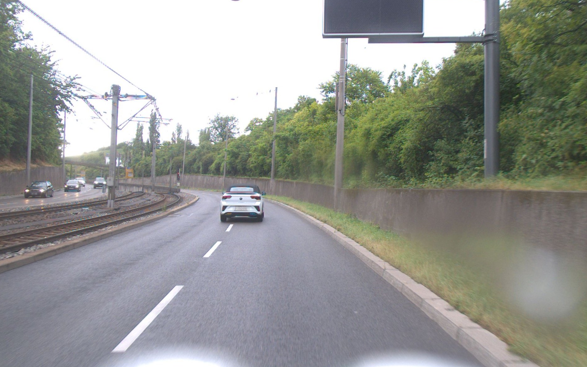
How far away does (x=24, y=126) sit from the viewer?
185ft

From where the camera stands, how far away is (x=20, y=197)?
44.4 metres

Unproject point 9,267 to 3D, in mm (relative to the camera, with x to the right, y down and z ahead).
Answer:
(-4957, 1395, 8844)

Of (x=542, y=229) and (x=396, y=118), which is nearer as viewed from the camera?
(x=542, y=229)

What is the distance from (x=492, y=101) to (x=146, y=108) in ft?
70.3

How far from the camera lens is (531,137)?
9.39 m

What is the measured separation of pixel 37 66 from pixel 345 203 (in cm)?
4946

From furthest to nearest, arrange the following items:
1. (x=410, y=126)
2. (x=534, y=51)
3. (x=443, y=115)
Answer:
1. (x=410, y=126)
2. (x=443, y=115)
3. (x=534, y=51)

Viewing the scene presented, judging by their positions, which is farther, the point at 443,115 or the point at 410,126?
the point at 410,126

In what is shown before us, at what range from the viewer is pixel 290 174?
5264cm

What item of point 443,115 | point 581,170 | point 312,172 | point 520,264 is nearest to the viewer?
point 520,264

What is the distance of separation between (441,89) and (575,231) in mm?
9033

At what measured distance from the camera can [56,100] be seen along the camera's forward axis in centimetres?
5947

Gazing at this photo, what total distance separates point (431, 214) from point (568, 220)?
201 inches

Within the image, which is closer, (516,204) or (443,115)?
(516,204)

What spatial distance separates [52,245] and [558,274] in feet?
33.3

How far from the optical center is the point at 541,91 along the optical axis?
31.6 feet

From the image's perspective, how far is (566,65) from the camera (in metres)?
11.0

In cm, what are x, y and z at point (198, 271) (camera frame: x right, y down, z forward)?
(-163, 144, 871)

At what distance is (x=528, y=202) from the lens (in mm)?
6962

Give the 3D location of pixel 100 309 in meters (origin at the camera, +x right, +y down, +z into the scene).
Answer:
(-2.38, 1.48, 6.25)

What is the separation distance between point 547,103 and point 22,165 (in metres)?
55.0

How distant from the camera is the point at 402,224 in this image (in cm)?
1322
